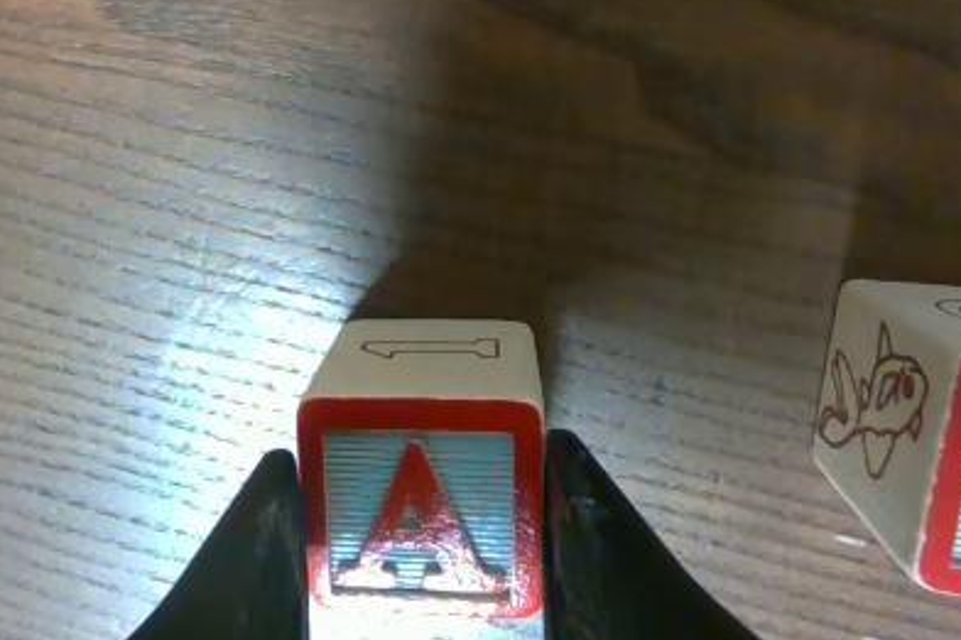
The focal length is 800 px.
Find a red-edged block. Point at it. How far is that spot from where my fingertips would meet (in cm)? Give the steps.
Where the fingertips would meet: at (399, 517), depth ~ 9.5 cm
Red-edged block: at (422, 420), depth ~ 8.6 cm
Ahead = object depth - fingertip depth = 8.6 - 9.5 = -0.9 cm
Right of the fingertips ~ 0.3 cm
Down from the fingertips ~ -1.4 cm
Straight-line distance = sqrt(ahead**2 + right**2 + down**2) = sqrt((-0.9)**2 + 0.3**2 + (-1.4)**2) = 1.7 cm
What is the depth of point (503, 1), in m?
0.113
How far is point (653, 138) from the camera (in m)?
0.115
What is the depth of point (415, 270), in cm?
12.2
